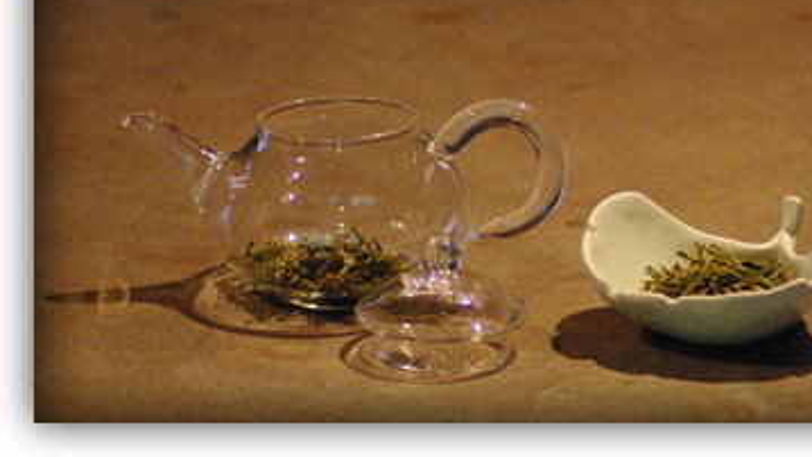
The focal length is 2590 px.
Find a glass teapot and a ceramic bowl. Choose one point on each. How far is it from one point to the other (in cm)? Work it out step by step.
Glass teapot: pixel (349, 193), depth ≈ 85.7 cm
Ceramic bowl: pixel (704, 317), depth ≈ 82.1 cm
Gap across the image ≈ 12.1 cm
Depth gap = 85.7 - 82.1 = 3.6 cm
Total distance = √(gap across the image² + depth gap²) = √(12.1² + 3.6²) = 12.6 cm
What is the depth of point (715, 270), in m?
0.84
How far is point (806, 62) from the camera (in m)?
1.11
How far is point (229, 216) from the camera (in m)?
0.86
